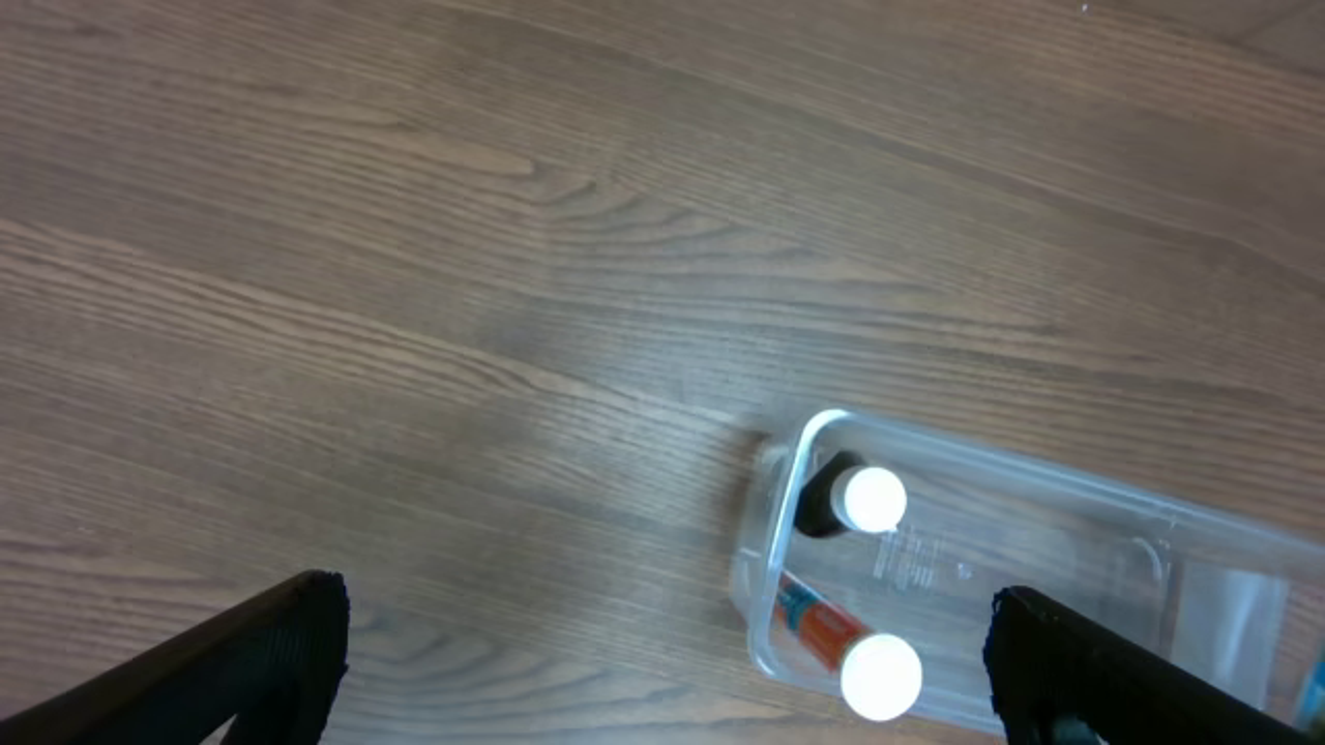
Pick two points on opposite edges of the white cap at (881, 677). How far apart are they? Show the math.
Actual size ≈ 3.4 cm
Edges: (841, 677), (922, 677)
Size in the image = 922 − 841 = 81 px
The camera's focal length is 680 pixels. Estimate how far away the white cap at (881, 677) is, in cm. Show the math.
Depth = focal length × actual size ÷ size in the image = 680 × 3.4 ÷ 81 = 28.5 cm
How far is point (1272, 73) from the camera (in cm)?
50.4
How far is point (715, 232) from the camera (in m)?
0.43
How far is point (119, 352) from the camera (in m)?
0.37
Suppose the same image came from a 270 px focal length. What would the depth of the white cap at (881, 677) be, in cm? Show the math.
Depth = focal length × actual size ÷ size in the image = 270 × 3.4 ÷ 81 = 11.3 cm
